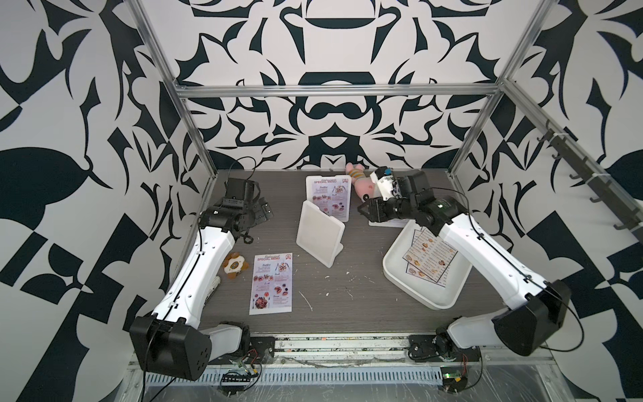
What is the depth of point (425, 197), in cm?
58.8
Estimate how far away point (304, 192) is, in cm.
95.0
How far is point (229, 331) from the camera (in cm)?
61.3
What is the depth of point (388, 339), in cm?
78.4
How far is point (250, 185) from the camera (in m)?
0.619
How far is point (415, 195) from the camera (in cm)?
57.5
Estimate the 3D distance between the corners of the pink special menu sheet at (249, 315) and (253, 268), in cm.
15.5
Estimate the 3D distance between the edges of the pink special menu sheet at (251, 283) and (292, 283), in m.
0.143
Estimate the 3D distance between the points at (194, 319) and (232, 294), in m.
0.477
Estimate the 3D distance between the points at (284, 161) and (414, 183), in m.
0.785
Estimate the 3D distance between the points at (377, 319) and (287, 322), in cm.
29.0
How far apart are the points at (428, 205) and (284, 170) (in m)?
0.836
